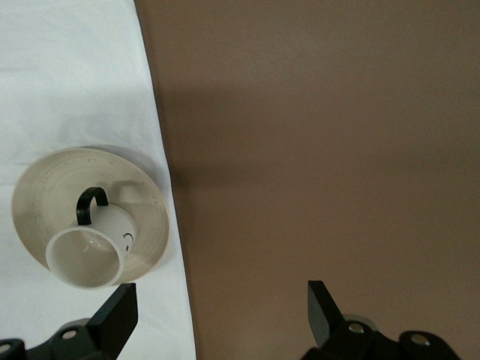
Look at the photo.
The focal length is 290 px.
need to line up on the plate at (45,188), how much each way
=> Left: 27.3 centimetres / up: 1.9 centimetres
distance left right from fingers to the mug?
=> Left: 22.6 centimetres
What's the approach-axis offset to the plate from the fingertips?
=> ~26.2 centimetres
Along the approach axis only, how far from the fingertips to the mug?
=> ~27.4 centimetres
